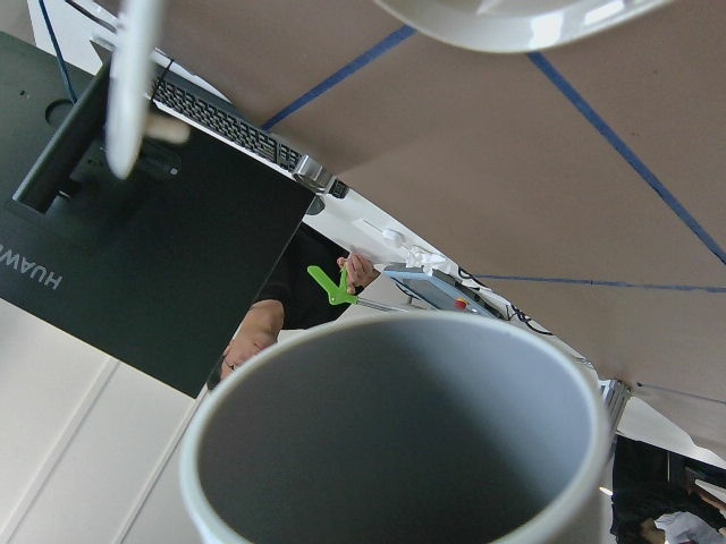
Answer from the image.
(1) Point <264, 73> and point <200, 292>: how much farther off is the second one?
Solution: About 124 millimetres.
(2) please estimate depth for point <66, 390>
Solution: Looks like 2282 millimetres.
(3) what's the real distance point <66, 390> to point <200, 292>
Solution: Straight line: 1997 millimetres.
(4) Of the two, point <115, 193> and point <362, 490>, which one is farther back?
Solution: The more distant is point <115, 193>.
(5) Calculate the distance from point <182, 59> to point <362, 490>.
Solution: I get 612 millimetres.
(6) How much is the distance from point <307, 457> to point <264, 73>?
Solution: ~504 millimetres
